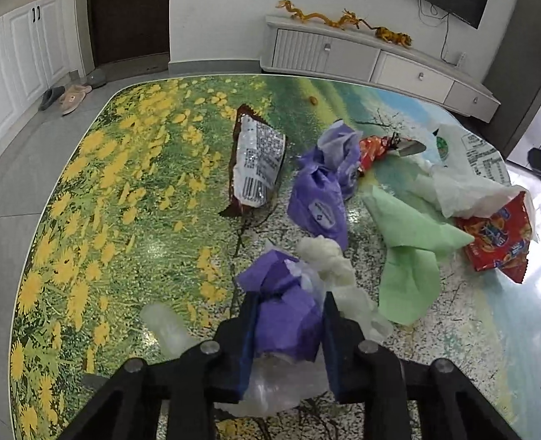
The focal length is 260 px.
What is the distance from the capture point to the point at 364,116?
0.30 metres

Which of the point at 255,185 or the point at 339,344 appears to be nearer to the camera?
the point at 339,344

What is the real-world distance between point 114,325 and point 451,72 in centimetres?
200.9

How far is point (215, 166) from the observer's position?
8.41 inches

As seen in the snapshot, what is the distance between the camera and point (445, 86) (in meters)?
1.26

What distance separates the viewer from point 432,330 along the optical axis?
0.14m

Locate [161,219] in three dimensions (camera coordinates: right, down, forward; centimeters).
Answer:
(-8.0, -0.1, 17.6)

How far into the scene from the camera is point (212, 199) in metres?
0.19

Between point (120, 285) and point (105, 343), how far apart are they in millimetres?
40

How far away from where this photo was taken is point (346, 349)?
3.01 inches

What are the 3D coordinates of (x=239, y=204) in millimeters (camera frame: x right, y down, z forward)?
(-19, -10, 160)

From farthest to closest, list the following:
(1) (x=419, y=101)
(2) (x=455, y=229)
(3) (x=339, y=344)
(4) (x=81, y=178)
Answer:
(1) (x=419, y=101) > (4) (x=81, y=178) > (2) (x=455, y=229) > (3) (x=339, y=344)

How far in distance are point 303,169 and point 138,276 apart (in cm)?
13.3

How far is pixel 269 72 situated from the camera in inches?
50.02

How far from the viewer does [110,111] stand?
270mm

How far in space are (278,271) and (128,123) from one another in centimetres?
25.8

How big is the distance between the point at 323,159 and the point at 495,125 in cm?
228.4

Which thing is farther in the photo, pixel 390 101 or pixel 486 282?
pixel 390 101

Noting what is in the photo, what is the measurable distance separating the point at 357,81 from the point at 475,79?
4.211 feet

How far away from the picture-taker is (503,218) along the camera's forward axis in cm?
14.9

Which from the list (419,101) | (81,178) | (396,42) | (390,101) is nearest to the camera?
(81,178)

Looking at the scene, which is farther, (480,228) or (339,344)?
(480,228)

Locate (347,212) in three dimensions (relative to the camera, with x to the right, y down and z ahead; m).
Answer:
(0.060, -0.006, 0.194)
